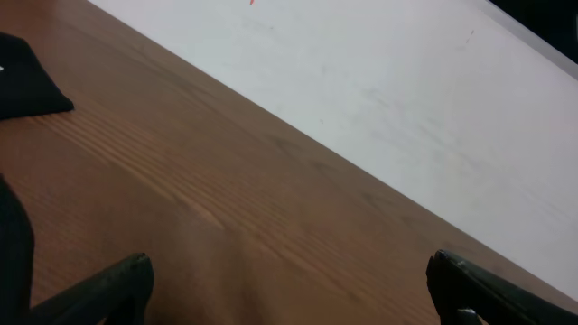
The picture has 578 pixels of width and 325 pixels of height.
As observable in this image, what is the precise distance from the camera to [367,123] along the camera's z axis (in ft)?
1.95

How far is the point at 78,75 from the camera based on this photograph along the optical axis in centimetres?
38.4

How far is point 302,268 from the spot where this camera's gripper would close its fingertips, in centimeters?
25.3

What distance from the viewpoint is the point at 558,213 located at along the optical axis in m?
0.62

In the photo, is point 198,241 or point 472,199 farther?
point 472,199

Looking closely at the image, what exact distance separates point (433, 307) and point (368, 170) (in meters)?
0.30

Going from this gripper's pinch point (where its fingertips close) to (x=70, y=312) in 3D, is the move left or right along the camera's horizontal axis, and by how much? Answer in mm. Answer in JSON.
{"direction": "left", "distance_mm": 45}

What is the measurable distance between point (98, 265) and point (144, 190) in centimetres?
9.1

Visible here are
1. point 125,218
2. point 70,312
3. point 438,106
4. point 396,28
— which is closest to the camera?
point 70,312

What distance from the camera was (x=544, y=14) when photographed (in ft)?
1.63

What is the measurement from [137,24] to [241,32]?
0.21m

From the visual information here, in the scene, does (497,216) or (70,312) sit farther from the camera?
(497,216)

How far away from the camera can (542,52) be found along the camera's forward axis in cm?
51.1

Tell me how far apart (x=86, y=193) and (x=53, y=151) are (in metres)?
0.06

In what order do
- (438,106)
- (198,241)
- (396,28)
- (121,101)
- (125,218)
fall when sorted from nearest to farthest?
(125,218) < (198,241) < (121,101) < (396,28) < (438,106)

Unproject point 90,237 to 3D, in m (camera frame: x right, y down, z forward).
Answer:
(-0.164, 0.061, 0.237)

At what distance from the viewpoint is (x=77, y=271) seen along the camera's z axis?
21.4 centimetres

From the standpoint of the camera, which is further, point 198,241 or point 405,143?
point 405,143

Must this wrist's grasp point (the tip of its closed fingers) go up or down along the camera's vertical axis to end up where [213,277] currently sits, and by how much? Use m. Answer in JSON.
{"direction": "down", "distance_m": 0.071}

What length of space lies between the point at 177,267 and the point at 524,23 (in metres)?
0.65

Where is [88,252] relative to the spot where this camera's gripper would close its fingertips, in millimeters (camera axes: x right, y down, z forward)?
(-158, 37, 133)

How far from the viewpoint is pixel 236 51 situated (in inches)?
22.42

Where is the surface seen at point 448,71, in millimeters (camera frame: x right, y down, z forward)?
(287, -167, 533)

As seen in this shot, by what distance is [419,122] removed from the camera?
57.8cm

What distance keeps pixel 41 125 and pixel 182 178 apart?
0.15 m

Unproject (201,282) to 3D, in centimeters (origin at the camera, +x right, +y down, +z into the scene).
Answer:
(-7.9, 10.5, 25.8)

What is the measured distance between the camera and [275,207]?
0.39m
